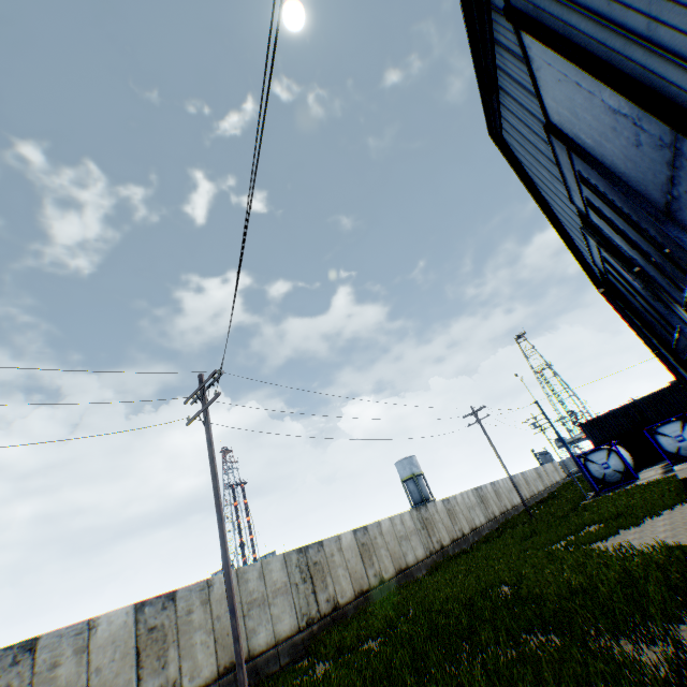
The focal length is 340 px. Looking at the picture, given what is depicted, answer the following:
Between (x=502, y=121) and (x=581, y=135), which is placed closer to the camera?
(x=581, y=135)

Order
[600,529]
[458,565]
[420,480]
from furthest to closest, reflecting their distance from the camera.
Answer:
1. [420,480]
2. [458,565]
3. [600,529]

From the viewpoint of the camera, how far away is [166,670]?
35.3ft

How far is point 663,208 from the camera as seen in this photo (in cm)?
768

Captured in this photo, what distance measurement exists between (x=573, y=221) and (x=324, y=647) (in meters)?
21.1

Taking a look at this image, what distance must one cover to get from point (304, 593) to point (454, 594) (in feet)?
21.4

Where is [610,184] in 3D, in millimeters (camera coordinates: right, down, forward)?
(6722, -4017, 8656)

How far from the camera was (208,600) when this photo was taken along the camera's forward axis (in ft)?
41.2

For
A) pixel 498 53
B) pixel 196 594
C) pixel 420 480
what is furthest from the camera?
pixel 420 480

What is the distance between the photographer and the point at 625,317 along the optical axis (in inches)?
866

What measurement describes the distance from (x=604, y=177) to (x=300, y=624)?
18.9 m

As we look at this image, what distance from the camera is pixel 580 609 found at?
767cm

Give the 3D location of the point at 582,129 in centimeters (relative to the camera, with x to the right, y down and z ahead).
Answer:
(586, -526, 843)

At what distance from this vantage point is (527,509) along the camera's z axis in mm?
27109

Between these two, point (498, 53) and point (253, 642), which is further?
point (253, 642)

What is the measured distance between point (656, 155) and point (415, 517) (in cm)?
2324

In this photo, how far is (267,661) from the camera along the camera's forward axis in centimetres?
1273

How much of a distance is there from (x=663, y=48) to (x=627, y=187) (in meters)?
4.68

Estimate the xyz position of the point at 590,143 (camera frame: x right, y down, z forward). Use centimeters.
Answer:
(617, -499, 857)

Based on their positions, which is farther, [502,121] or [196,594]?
[502,121]

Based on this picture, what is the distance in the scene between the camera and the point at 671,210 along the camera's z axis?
7.45 m

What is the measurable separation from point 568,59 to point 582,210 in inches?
324

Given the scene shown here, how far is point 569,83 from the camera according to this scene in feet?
24.2
